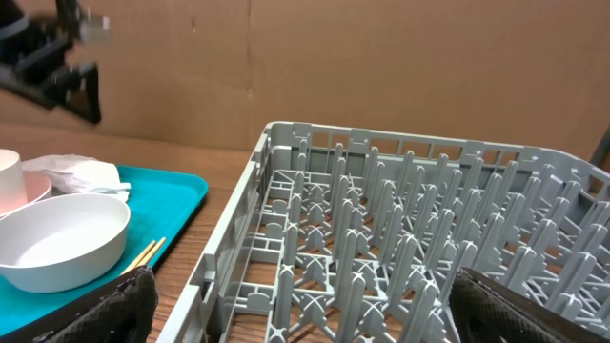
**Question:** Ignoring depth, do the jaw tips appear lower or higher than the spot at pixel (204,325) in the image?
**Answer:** In the image, the jaw tips appear higher than the spot at pixel (204,325).

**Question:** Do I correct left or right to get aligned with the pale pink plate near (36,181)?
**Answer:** The answer is left.

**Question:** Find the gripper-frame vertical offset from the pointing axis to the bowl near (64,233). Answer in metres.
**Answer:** In the gripper frame, the vertical correction needed to align with the bowl near (64,233) is 0.138 m down.

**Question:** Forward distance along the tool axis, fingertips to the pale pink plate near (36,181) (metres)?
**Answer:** 0.259 m along the approach axis.

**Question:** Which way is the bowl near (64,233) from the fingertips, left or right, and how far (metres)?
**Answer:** Something like 0.270 m to the left.

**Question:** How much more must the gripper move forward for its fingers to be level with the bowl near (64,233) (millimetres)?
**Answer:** About 211 mm.

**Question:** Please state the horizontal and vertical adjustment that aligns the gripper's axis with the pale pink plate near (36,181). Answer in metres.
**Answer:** Shift 0.325 m to the left and 0.096 m down.

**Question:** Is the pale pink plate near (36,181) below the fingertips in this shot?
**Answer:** No.

